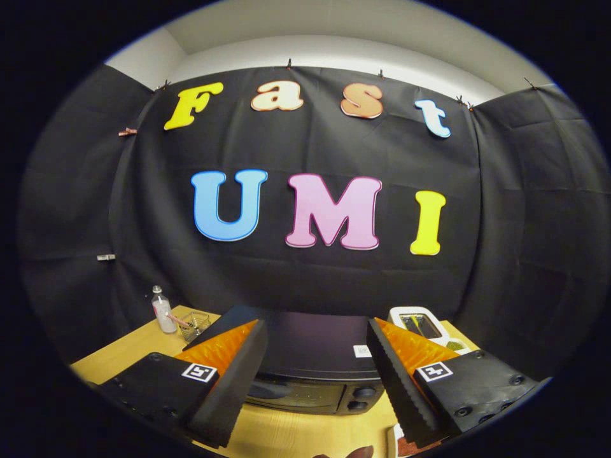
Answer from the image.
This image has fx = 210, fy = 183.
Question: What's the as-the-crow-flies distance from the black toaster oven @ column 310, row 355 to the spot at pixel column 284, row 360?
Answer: 43mm

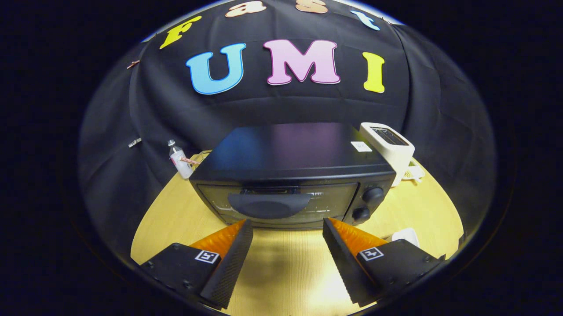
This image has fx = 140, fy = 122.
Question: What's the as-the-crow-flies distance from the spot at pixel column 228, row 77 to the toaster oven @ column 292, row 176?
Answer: 739mm

